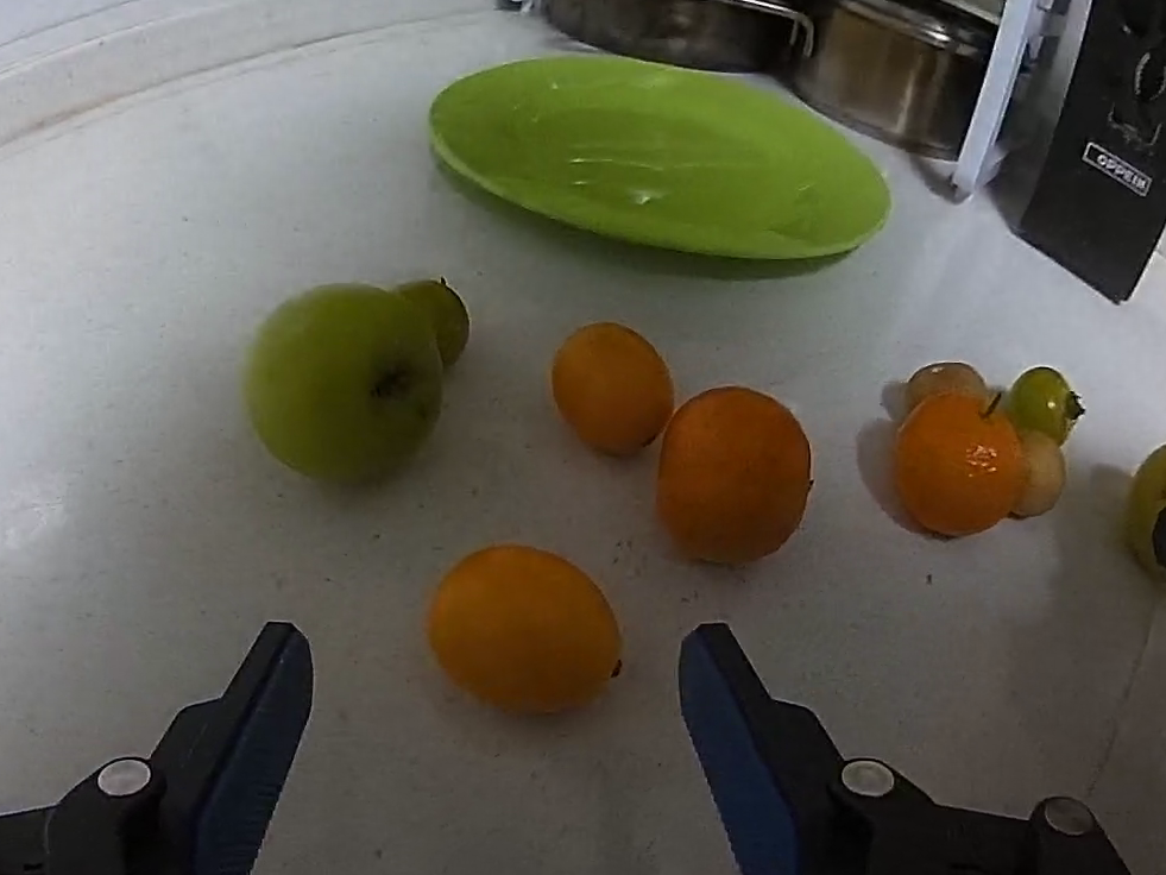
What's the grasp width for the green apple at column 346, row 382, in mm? 48
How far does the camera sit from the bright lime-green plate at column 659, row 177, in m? 0.312
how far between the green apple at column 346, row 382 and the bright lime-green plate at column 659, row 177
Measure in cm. 21.6
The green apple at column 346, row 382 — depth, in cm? 16.0
